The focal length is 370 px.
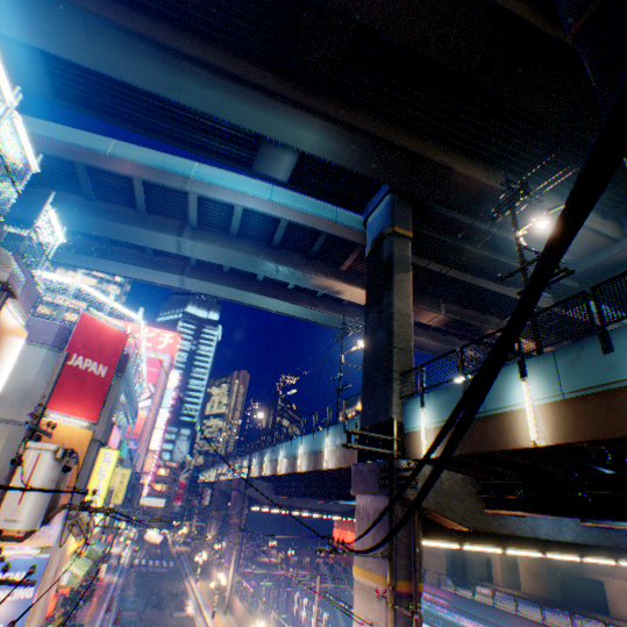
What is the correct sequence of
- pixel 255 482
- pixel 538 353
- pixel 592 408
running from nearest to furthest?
1. pixel 592 408
2. pixel 538 353
3. pixel 255 482

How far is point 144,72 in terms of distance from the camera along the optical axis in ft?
56.7

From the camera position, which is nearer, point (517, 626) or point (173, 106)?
point (173, 106)

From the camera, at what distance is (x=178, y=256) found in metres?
31.4

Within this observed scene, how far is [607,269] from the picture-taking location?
25.5 metres

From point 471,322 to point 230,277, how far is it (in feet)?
71.7

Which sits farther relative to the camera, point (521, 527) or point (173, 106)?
point (173, 106)

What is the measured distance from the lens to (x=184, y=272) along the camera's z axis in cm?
3139

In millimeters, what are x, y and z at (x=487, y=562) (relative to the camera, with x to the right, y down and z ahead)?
(28557, 40822, 61918)

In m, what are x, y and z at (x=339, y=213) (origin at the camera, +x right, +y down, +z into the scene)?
(1.88, -7.47, 27.78)

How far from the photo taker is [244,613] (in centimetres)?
2340

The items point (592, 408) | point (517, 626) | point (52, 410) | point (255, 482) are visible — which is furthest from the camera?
point (255, 482)

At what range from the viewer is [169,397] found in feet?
215

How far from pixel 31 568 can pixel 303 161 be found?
2197 cm

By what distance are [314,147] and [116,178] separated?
538 inches

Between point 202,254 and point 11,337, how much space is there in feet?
57.7

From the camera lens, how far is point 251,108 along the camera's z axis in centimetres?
1840

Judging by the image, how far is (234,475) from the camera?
1857 inches

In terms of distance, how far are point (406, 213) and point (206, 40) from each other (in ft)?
44.7

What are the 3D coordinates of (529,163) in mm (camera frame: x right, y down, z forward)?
(12429, -8640, 21583)

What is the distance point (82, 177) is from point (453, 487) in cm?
2773

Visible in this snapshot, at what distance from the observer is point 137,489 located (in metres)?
33.1

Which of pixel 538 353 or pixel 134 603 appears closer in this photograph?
pixel 538 353
